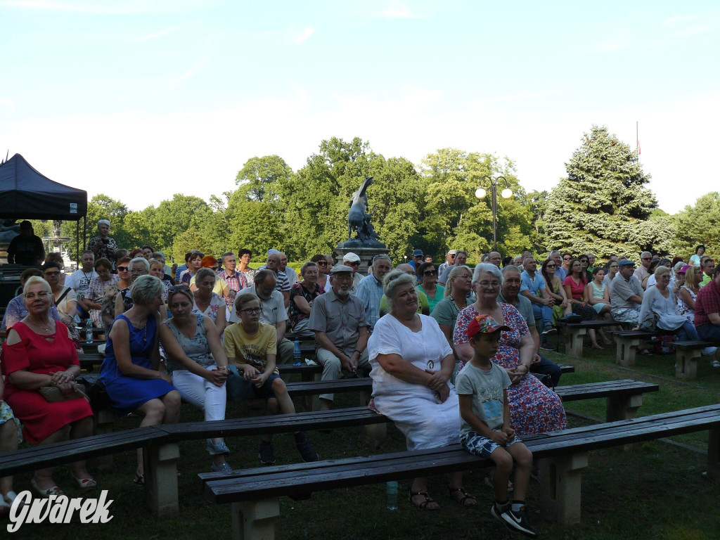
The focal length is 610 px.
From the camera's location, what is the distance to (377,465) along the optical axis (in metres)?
3.32

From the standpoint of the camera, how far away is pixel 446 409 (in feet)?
13.9

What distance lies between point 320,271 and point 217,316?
506cm

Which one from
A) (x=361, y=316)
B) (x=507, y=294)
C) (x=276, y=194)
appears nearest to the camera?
(x=507, y=294)

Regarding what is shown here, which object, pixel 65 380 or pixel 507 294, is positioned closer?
pixel 65 380

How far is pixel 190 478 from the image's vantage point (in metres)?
4.51

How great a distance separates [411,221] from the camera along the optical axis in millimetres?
47188

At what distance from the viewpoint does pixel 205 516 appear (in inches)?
151

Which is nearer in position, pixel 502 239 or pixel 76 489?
pixel 76 489

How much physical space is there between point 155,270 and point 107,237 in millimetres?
3408

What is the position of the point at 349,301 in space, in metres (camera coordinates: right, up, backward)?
(-0.11, -0.34, -6.40)

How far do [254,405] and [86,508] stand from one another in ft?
9.12

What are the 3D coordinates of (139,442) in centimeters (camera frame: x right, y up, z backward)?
(-131, -103, -361)

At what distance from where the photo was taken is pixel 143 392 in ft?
14.4

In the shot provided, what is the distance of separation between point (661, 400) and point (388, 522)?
4400 millimetres

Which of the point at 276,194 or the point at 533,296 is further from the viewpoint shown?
the point at 276,194

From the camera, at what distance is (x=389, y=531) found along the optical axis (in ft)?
11.8

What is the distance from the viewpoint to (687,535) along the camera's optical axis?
11.7 feet

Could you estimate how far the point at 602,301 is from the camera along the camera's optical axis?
1098 centimetres

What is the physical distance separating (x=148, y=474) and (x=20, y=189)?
27.9 feet

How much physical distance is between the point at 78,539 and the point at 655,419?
12.9ft

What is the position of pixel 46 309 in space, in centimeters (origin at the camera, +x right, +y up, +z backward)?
(-229, -29, -443)

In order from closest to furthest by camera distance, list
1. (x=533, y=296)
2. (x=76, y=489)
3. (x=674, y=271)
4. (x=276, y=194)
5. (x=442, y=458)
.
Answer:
1. (x=442, y=458)
2. (x=76, y=489)
3. (x=533, y=296)
4. (x=674, y=271)
5. (x=276, y=194)
